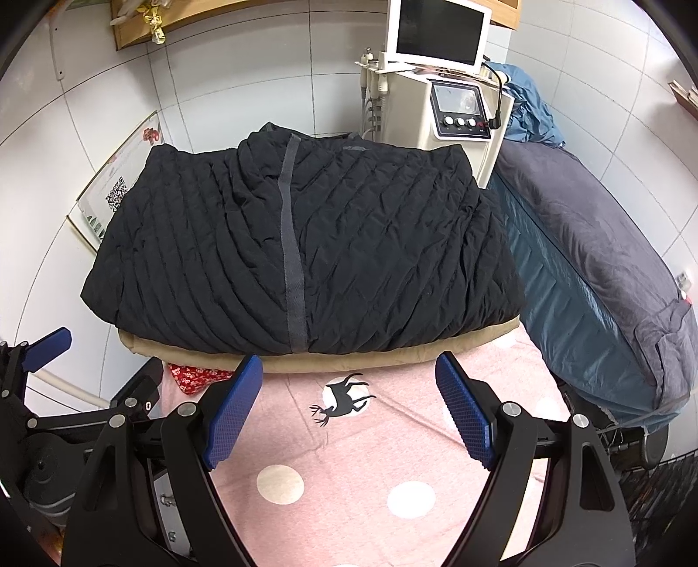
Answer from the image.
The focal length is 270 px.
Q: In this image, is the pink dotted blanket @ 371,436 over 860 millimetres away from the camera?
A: No.
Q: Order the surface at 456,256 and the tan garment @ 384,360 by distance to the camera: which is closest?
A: The surface at 456,256.
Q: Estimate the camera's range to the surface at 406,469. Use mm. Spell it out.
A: Three hundred twenty millimetres.
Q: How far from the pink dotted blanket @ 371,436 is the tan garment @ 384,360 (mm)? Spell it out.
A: One hundred forty millimetres.
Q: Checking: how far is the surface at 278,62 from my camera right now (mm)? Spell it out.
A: Seven hundred fifty-six millimetres.
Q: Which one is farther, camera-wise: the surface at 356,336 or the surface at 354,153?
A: The surface at 354,153.
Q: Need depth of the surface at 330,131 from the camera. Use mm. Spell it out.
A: One thousand seventy-three millimetres.
